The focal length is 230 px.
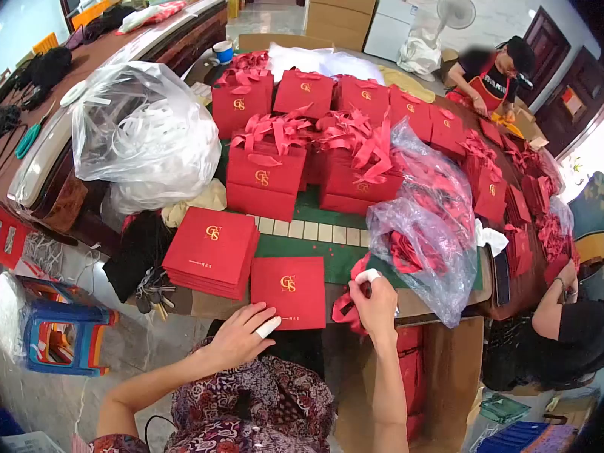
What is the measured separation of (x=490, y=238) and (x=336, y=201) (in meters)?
0.492

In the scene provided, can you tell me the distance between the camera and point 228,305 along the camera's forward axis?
1.588 feet

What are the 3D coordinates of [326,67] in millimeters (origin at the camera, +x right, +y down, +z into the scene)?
(87, -519, 633)

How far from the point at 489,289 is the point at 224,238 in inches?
26.70

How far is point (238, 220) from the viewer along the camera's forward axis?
43.1cm

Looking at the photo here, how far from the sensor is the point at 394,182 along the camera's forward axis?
0.430 metres

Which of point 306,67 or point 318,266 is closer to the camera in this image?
point 318,266

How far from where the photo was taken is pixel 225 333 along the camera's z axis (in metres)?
0.346

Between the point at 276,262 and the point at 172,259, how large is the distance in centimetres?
19.6

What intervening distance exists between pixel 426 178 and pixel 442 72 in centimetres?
259.2

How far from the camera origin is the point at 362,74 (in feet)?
2.131

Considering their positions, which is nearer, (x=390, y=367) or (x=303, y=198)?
(x=390, y=367)

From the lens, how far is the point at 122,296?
1.237 ft

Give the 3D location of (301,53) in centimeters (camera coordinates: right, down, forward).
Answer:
(0.7, -58.8, 63.1)

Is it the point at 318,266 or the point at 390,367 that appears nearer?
the point at 390,367

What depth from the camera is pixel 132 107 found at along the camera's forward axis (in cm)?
36.2

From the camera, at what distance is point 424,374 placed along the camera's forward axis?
2.149ft

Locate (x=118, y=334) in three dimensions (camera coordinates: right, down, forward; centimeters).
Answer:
(-78.4, 47.4, 68.7)

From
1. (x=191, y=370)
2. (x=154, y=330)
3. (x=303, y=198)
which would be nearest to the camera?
(x=191, y=370)

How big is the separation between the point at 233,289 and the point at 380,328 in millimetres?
253

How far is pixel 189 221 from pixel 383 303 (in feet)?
1.244

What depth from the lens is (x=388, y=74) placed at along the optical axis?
800 mm

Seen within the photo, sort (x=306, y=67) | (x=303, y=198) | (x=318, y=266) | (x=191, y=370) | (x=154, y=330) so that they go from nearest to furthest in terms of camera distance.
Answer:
(x=191, y=370), (x=318, y=266), (x=303, y=198), (x=306, y=67), (x=154, y=330)
